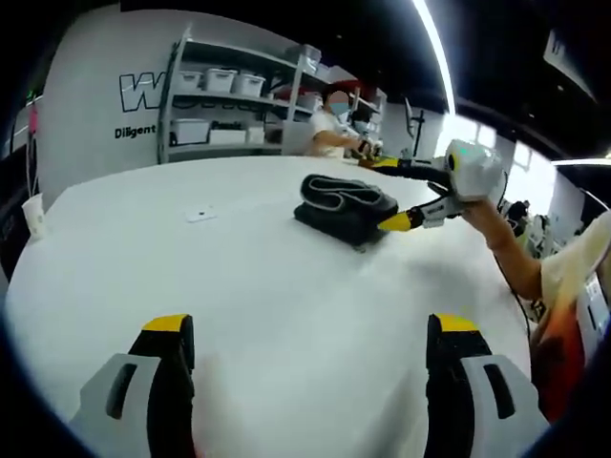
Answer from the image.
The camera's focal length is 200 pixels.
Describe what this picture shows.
A wide-angle view over a white table with a dark folded cloth on it, a hand-held gripper reaching in from the right, two gripper fingers in the foreground, and people and storage shelves in the background.
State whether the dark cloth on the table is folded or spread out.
Folded
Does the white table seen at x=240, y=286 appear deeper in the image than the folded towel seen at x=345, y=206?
no
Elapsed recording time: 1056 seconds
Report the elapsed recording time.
1056 seconds
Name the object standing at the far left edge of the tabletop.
A white cup
